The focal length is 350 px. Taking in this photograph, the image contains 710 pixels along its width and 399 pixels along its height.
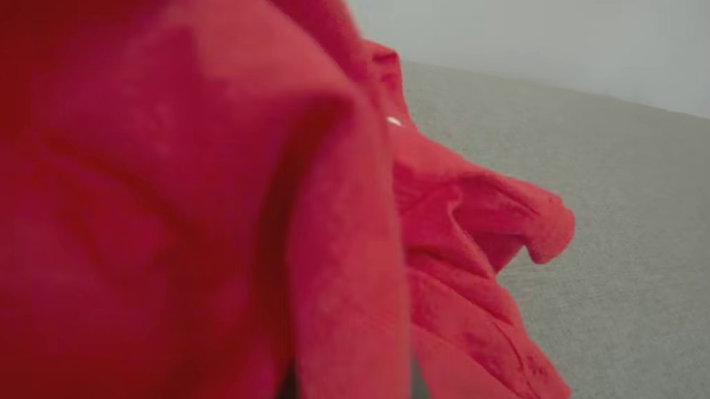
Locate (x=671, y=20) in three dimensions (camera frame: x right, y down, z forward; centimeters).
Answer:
(44.8, -25.4, 49.4)

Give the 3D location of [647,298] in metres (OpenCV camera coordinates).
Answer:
(0.185, 0.062, 0.211)

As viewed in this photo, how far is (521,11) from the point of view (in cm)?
46.3

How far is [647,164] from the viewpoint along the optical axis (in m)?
0.33

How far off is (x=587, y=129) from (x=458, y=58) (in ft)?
0.73

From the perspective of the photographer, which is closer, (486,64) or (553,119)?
(553,119)

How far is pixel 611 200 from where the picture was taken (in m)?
0.27

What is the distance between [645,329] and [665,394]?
0.119 feet

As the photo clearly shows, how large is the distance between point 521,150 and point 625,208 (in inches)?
3.59

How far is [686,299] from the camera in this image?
0.22 meters

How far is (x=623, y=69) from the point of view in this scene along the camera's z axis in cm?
54.4

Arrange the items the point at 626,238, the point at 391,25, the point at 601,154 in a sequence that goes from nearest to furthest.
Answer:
the point at 626,238 → the point at 601,154 → the point at 391,25

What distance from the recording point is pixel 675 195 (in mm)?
304

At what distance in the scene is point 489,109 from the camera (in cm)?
31.2

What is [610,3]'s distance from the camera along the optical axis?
46.6 centimetres

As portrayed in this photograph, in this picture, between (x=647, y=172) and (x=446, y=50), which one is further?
(x=446, y=50)

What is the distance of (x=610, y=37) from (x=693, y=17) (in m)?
0.13

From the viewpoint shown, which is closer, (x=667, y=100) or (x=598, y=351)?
(x=598, y=351)

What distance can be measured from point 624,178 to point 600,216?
76 mm

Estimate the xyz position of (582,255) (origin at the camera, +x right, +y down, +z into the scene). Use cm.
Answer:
(14.6, 3.6, 21.9)

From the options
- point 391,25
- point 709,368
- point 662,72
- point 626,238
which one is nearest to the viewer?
point 709,368

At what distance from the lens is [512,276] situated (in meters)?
0.19

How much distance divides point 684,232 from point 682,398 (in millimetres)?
155
